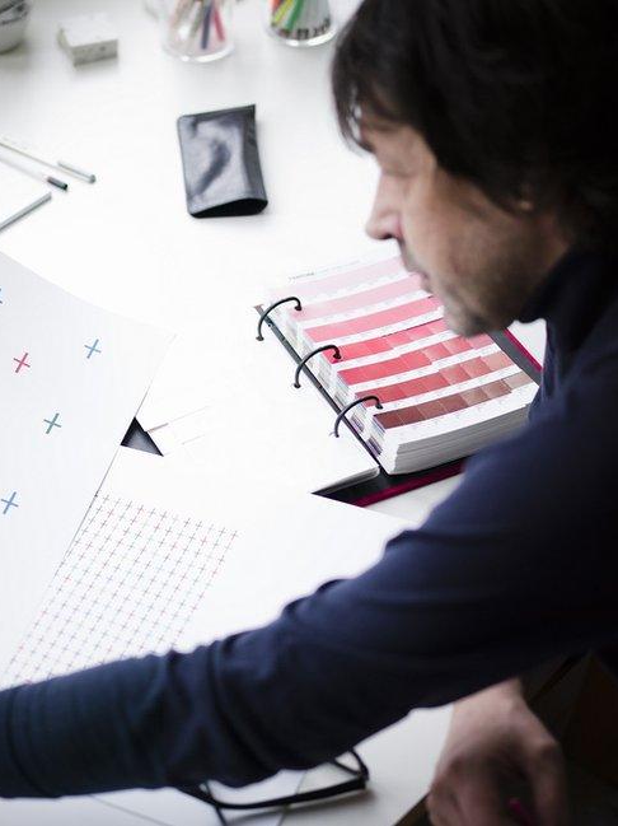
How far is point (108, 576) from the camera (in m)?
1.00
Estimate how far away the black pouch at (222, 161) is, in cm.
143.6
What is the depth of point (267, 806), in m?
0.87
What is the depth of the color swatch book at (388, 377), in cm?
116.6
